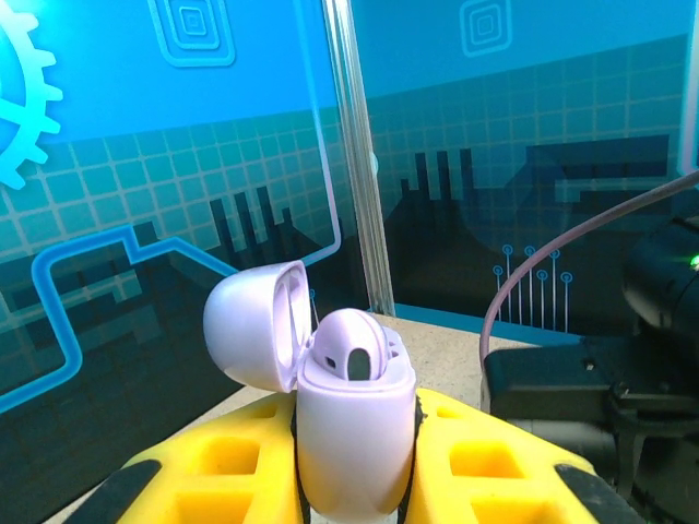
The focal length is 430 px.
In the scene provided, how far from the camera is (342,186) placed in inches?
32.14

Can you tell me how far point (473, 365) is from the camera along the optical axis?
2.073 ft

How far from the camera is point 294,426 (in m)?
0.076

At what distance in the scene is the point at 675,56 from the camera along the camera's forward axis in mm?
489

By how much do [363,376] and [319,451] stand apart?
0.57 inches

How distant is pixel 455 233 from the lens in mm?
760

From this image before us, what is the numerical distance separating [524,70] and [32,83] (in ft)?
2.005

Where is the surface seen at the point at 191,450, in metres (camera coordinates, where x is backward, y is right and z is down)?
(-0.065, -0.024, 0.029)

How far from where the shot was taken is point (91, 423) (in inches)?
20.18

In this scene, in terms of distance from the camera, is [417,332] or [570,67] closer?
[570,67]

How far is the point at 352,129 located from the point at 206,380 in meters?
0.502

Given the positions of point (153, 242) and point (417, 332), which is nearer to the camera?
point (153, 242)

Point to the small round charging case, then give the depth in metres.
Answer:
(355, 419), 0.063 metres

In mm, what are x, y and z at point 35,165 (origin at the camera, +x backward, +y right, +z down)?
(-456, -341, -104)

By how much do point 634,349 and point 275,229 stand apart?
0.574 meters

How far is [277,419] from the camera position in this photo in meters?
0.078

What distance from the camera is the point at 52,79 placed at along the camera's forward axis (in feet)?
1.516

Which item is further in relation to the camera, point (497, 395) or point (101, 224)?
point (101, 224)
